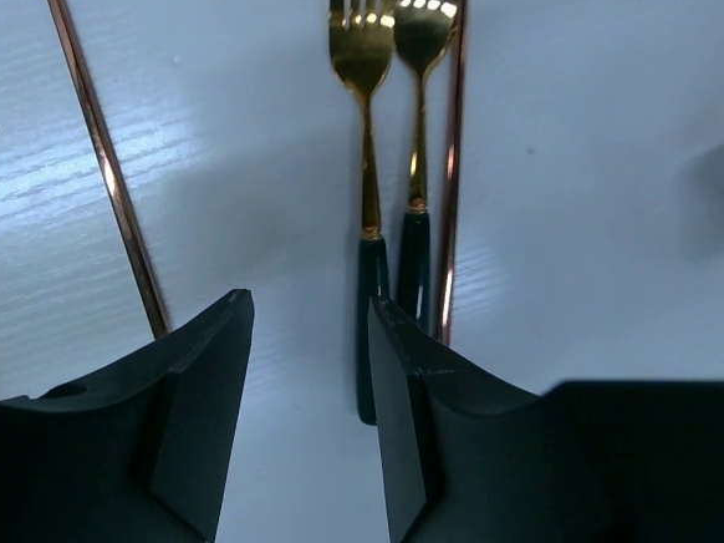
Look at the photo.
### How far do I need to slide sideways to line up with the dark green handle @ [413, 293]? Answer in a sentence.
Centering the tool tip on the dark green handle @ [413, 293] calls for a sideways translation of 4.1 centimetres to the right.

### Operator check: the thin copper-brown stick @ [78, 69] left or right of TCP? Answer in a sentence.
The thin copper-brown stick @ [78, 69] is positioned to the gripper's left.

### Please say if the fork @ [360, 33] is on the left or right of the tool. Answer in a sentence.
Compared with the jaws, the fork @ [360, 33] is off to the right.

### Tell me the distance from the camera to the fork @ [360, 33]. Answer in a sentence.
Judging by eye, the fork @ [360, 33] is 17.5 centimetres from the camera.

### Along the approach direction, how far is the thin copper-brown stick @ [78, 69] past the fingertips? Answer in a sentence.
The gripper's remaining advance to be level with the thin copper-brown stick @ [78, 69] is 6.5 centimetres.

